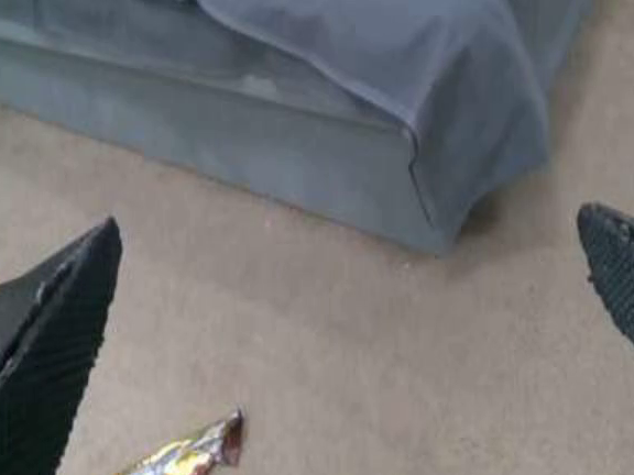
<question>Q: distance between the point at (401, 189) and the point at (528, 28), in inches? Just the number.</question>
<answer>8</answer>
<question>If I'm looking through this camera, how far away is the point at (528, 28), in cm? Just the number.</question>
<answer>63</answer>
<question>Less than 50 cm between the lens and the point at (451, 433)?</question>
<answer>No</answer>
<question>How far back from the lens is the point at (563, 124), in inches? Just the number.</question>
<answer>35</answer>
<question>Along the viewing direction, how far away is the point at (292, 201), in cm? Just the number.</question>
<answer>88</answer>
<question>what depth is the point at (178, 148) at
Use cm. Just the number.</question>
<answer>99</answer>
